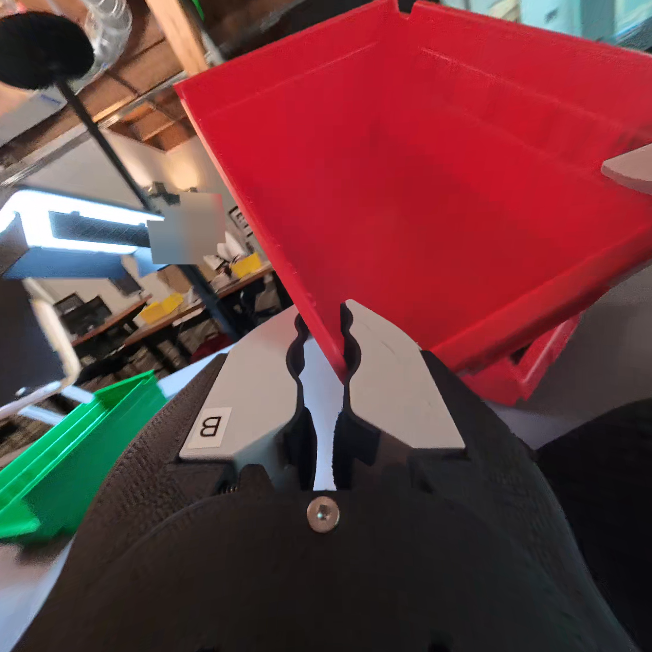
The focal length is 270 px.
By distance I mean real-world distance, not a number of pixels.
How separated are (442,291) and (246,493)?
198mm

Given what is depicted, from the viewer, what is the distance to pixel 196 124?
0.196 m

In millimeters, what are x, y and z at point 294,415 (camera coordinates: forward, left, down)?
(72, 8, 24)

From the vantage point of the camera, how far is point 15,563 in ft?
1.419

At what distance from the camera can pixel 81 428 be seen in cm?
63.8

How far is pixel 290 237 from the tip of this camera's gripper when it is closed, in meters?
0.142

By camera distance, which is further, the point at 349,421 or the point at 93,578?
the point at 349,421

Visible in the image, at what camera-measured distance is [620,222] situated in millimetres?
164

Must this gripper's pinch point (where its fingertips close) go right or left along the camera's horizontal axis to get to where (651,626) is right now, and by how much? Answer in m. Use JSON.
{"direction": "right", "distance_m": 0.176}

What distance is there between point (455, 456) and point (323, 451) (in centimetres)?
32.7

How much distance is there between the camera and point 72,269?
2.220 ft

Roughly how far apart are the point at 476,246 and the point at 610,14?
610.9cm

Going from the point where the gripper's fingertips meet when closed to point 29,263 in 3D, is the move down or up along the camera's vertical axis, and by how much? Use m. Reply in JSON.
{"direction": "up", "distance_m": 0.130}

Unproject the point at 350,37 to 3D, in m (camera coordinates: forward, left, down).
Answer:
(0.249, -0.022, -0.262)

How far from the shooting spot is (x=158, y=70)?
360.4 centimetres

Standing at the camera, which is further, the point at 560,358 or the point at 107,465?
the point at 107,465

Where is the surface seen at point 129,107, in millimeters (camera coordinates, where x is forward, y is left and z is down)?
(3584, 2574, -2863)

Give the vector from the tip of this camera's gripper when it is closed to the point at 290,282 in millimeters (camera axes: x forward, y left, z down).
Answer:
(-19, 15, -10)

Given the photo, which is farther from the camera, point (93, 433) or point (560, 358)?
point (93, 433)

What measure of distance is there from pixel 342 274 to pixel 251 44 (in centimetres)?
649.0

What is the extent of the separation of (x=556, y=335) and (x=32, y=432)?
4.809 metres

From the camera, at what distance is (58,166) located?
387.8cm

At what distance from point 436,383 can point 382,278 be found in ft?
0.509

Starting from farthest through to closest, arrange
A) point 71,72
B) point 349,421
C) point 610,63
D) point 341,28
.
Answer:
1. point 71,72
2. point 341,28
3. point 610,63
4. point 349,421

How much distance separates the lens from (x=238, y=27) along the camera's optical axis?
3.899 m

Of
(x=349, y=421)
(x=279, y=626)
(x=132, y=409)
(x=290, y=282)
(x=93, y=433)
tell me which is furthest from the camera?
(x=132, y=409)

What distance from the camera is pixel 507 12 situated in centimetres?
370.2
